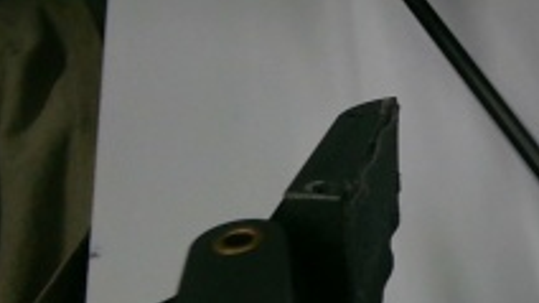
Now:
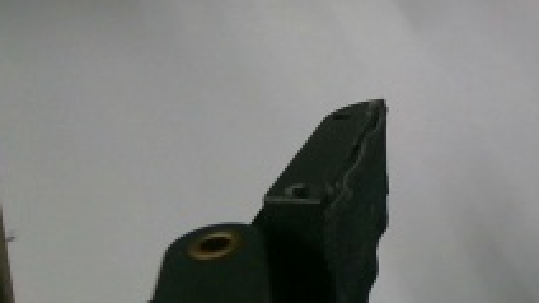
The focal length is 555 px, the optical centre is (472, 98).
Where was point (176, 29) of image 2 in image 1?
[305, 49]
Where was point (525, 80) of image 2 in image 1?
out of view
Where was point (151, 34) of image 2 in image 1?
[277, 44]
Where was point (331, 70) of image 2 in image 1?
[456, 172]
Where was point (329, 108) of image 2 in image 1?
[442, 220]
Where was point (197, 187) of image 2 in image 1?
hidden
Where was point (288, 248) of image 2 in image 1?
on the gripper
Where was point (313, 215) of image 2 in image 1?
on the gripper
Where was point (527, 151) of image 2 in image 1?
out of view
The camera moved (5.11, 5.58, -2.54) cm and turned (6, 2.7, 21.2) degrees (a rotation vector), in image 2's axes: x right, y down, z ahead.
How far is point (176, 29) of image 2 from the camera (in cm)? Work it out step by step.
In image 1: (305, 49)
Lens distortion: small
With the camera's turn undone = (305, 49) rotated by (-6, -2.7, -21.2) degrees = (280, 175)
Disparity in y = 175 - 29 = 146 px
Pixels from centre = 175 - 98 = 77 px
Depth = (focal length * move down - pixels from centre * move ahead) / disparity = (555 * 5.58 - 77 * (-2.54)) / 146 = (3096.9 - (-195.58)) / 146 = 3292.48 / 146 = 22.6 cm
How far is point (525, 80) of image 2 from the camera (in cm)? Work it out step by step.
In image 1: out of view, so can't triangulate
Estimated depth ≈ 19.7 cm
